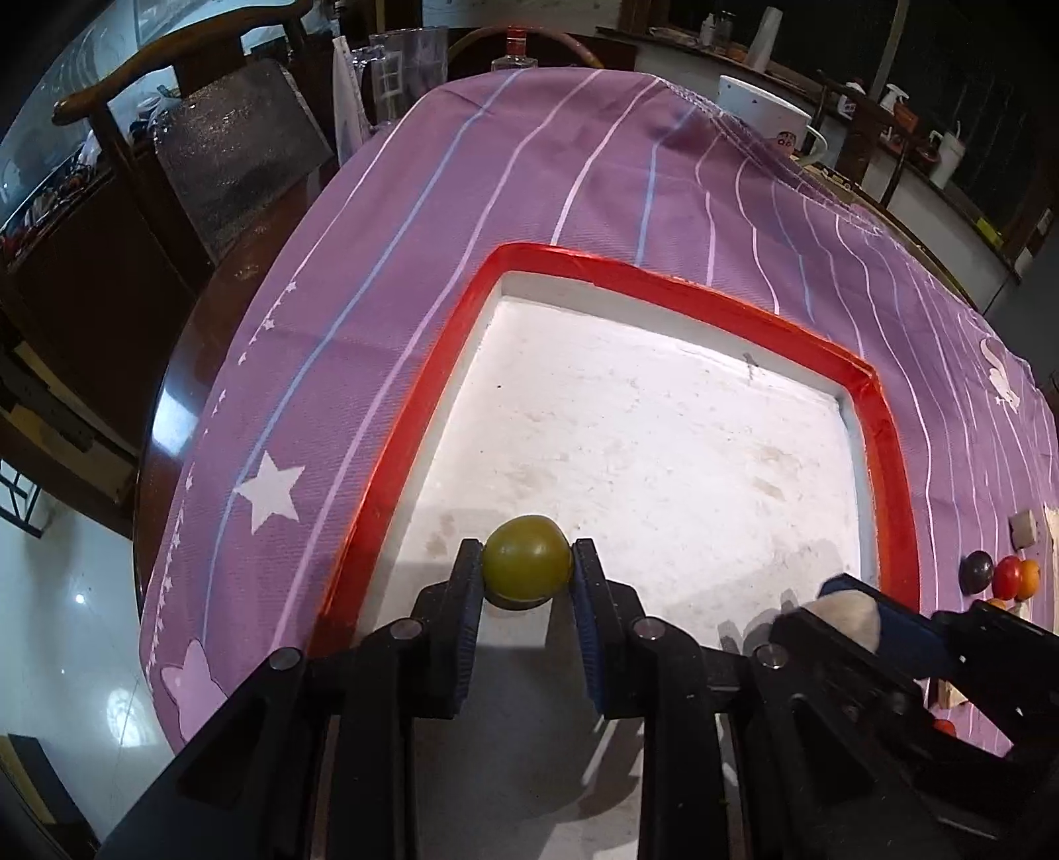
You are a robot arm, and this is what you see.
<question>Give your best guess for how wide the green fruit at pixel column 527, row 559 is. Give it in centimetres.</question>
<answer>2.5</answer>
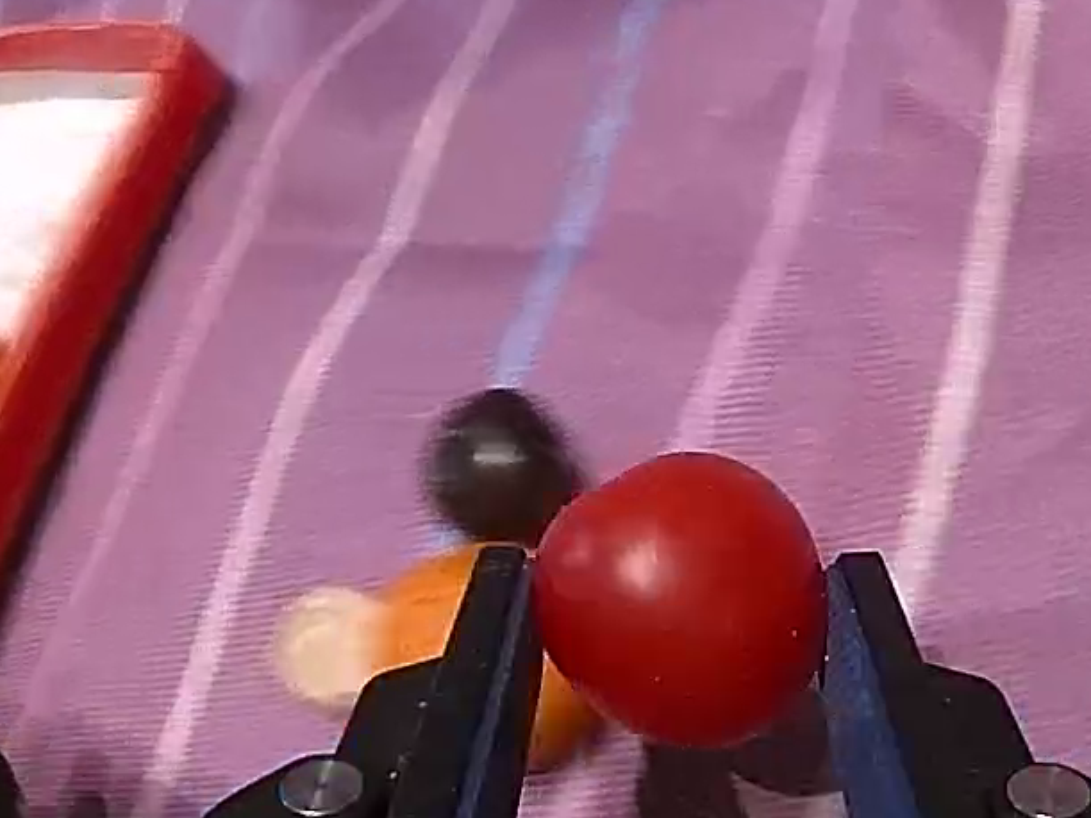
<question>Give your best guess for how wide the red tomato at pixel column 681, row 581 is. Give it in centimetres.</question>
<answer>3.1</answer>
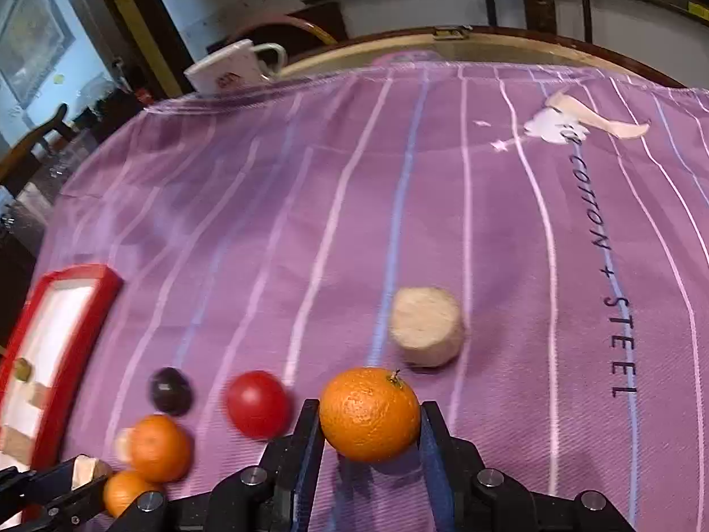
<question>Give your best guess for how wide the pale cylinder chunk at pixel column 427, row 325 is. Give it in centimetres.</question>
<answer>3.1</answer>
